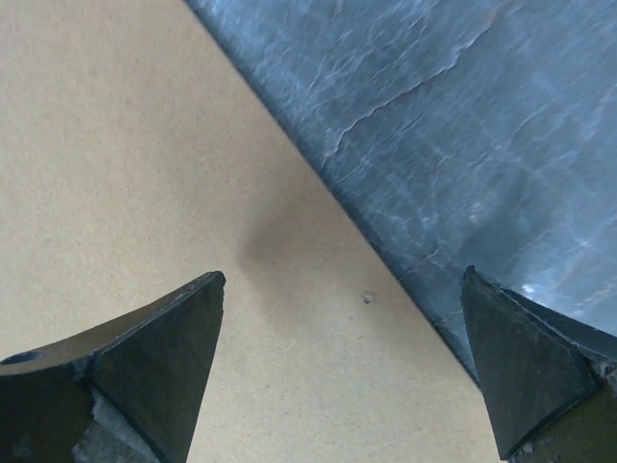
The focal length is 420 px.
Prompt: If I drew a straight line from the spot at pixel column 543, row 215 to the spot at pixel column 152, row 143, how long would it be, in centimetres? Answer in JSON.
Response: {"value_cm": 15.0}

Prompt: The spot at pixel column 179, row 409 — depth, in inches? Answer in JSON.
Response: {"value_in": 4.4}

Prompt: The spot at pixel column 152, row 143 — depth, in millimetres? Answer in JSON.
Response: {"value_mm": 172}

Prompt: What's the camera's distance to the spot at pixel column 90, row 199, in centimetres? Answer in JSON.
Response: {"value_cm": 18.5}

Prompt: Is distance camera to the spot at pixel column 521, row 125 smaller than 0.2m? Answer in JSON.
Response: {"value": true}

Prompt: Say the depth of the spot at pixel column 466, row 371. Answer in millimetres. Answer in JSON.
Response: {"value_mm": 155}

